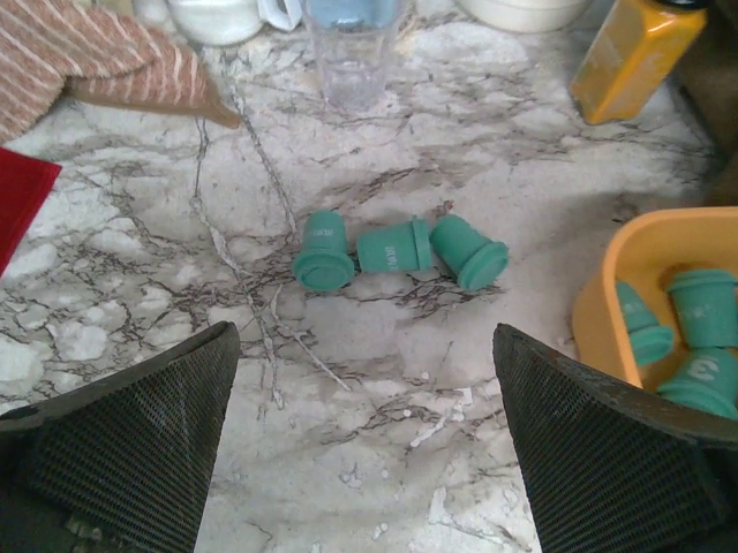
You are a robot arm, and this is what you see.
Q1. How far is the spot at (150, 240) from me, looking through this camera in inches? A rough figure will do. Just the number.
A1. 12

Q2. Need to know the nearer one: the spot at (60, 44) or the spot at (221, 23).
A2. spot at (60, 44)

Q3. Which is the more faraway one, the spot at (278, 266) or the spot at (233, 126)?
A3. spot at (233, 126)

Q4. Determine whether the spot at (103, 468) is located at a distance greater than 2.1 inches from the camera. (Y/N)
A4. Y.

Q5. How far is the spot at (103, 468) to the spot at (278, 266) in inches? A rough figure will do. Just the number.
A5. 9

